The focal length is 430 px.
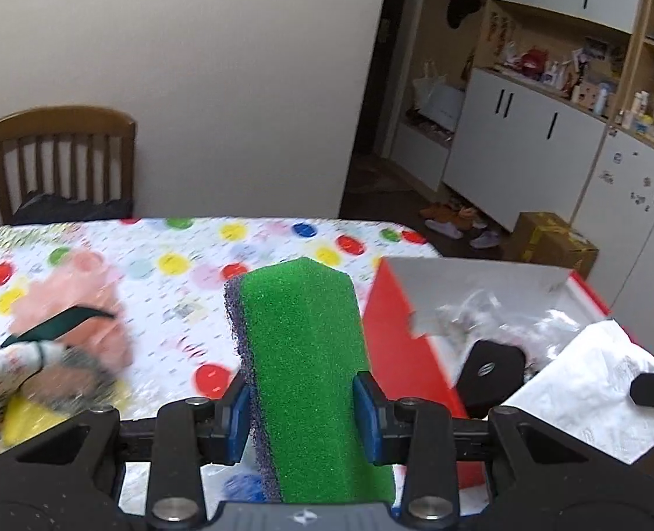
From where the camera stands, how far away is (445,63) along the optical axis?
9.409 ft

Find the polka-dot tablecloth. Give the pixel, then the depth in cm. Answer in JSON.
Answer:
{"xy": [192, 262], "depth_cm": 55.1}

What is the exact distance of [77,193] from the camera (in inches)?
43.51

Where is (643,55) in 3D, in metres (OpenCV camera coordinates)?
(1.512, -0.996, 1.473)

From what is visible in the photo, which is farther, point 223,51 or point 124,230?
point 223,51

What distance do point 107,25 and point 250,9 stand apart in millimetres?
401

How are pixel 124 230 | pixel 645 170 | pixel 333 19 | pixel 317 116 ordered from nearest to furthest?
pixel 124 230 < pixel 333 19 < pixel 317 116 < pixel 645 170

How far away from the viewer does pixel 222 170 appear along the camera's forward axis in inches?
52.09

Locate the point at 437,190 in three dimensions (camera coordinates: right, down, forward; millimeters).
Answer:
(750, -510, 2874)

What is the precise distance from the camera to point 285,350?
0.403ft

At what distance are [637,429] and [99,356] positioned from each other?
0.403 meters

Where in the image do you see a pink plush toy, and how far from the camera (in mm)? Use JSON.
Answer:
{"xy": [75, 296], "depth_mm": 316}

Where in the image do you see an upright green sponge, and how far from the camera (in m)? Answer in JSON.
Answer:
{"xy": [308, 371], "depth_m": 0.121}

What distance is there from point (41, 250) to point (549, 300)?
2.243 ft

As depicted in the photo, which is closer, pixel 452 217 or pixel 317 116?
pixel 317 116

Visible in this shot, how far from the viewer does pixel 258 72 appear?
1.193 metres

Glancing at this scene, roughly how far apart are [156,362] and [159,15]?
3.300 feet

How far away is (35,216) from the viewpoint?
0.994 meters

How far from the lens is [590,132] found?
5.785 ft

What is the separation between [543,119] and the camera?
201.4 cm
